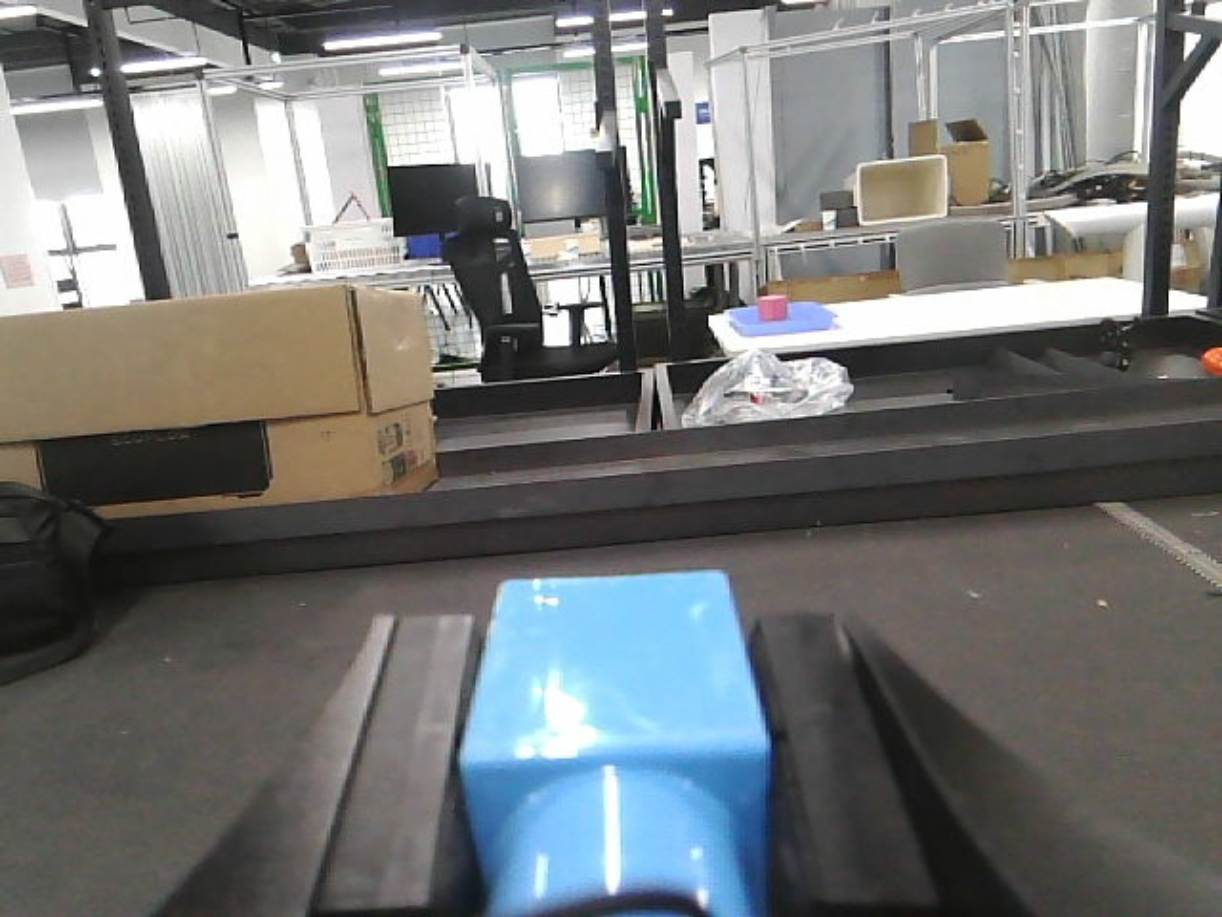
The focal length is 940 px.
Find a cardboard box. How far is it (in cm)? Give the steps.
Location: (277, 396)
Endpoints: (205, 298), (223, 504)
Size in pixels = √((223 − 205)² + (504 − 298)²) = 207 px
Real size ≈ 21.0 cm
Distance = focal length × real size / size in pixels = 940 × 21.0 / 207 = 95.4 cm
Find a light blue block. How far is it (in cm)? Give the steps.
Location: (613, 759)
Endpoints: (463, 744), (768, 744)
Size in pixels = 768 − 463 = 305 px
Real size ≈ 2.7 cm
Distance = focal length × real size / size in pixels = 940 × 2.7 / 305 = 8.3 cm
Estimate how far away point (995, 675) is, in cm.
66.3
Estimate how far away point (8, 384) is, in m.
0.954
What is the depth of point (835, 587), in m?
0.815
